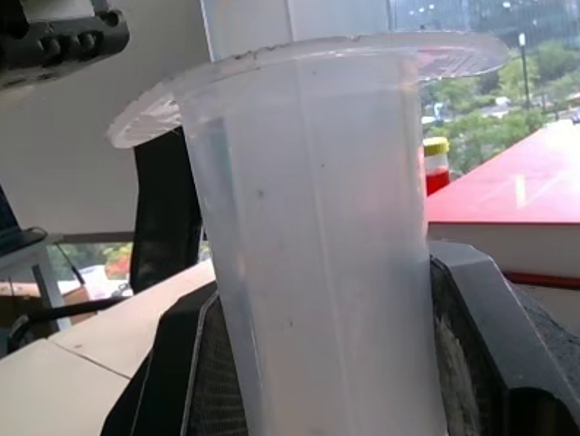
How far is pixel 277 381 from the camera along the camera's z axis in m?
0.083

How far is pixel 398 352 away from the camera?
0.081 meters

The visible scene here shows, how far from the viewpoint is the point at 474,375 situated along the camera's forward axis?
2.67 inches

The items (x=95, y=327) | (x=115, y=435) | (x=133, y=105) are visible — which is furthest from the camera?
(x=95, y=327)

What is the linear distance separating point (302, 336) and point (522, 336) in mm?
29

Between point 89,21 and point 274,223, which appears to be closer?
point 274,223

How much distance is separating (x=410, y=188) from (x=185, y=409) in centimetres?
4.2

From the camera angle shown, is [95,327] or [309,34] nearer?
[309,34]

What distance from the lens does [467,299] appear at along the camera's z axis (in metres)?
0.073

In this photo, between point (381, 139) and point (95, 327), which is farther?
point (95, 327)

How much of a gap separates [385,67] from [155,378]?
0.159ft

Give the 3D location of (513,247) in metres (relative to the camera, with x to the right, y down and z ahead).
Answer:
(0.123, 0.016, 0.320)

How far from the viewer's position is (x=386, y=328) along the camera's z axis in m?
0.080

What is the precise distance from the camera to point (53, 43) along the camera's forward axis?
0.373 feet

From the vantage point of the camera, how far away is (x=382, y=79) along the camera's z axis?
0.076m

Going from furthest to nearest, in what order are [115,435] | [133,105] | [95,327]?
[95,327] → [133,105] → [115,435]

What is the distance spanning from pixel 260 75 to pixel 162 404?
41mm

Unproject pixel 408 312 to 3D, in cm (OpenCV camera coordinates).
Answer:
(1.7, 1.3, 8.2)

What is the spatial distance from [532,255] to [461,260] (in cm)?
25.4

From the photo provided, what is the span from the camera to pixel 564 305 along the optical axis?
0.311 m

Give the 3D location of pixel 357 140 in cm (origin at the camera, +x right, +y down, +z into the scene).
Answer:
(0.9, -1.0, 7.6)

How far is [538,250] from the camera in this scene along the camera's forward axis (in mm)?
311
